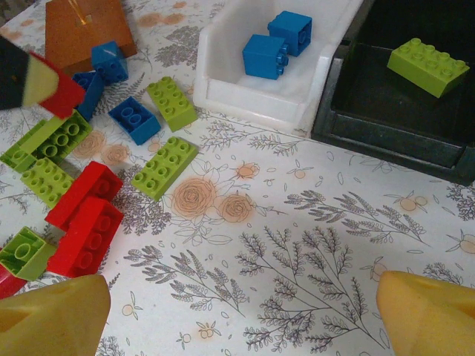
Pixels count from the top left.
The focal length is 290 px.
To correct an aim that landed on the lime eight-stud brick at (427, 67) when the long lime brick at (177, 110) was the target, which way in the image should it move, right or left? left
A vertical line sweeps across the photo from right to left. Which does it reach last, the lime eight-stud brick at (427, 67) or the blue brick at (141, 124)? the blue brick
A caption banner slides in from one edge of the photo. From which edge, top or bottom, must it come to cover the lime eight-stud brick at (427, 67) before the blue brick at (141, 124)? top
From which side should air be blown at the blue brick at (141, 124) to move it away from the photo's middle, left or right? right
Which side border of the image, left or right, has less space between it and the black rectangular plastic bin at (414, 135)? right
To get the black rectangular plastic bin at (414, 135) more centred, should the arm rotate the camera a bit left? no
